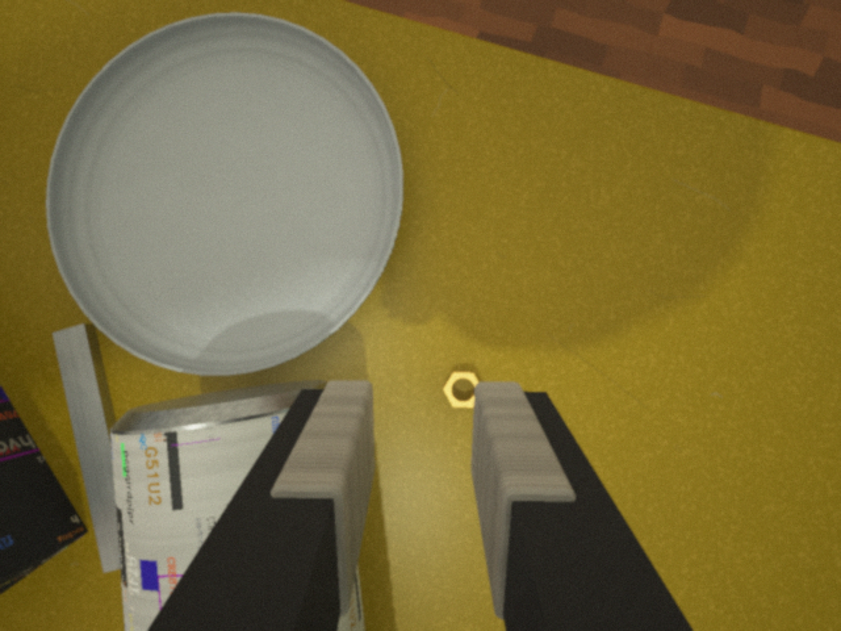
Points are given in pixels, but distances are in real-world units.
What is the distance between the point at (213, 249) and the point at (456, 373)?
~11.1 centimeters
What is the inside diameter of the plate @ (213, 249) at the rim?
~14.0 centimeters
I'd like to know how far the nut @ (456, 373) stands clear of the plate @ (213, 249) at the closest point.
~4.3 centimeters
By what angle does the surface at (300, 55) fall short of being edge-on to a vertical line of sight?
~60 degrees
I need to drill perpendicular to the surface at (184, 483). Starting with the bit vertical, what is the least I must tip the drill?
~6 degrees
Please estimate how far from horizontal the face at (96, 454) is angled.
~0 degrees
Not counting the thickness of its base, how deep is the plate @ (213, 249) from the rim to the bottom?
~1.1 centimeters
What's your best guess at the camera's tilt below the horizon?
~85 degrees
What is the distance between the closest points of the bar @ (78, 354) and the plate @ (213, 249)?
~1.0 centimeters
